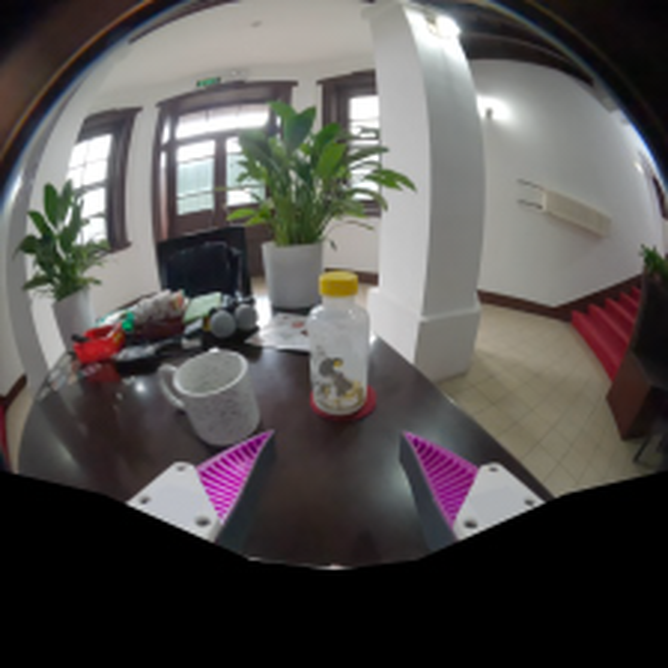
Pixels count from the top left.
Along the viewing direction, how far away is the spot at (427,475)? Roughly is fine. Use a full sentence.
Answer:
From the viewpoint of this photo, the spot at (427,475) is 10cm away.
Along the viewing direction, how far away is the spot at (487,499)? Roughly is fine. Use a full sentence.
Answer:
From the viewpoint of this photo, the spot at (487,499) is 7cm away.
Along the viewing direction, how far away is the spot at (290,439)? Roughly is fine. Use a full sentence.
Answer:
From the viewpoint of this photo, the spot at (290,439) is 29cm away.
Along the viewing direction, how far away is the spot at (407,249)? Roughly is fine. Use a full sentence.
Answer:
From the viewpoint of this photo, the spot at (407,249) is 123cm away.
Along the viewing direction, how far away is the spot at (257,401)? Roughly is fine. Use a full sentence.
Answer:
From the viewpoint of this photo, the spot at (257,401) is 35cm away.
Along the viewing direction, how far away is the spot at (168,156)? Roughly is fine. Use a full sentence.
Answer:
From the viewpoint of this photo, the spot at (168,156) is 229cm away.
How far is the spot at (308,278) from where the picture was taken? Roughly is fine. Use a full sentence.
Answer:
From where the picture was taken, the spot at (308,278) is about 61cm away.
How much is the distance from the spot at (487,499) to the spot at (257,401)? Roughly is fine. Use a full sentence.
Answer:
From the spot at (487,499) to the spot at (257,401) it is 32cm.
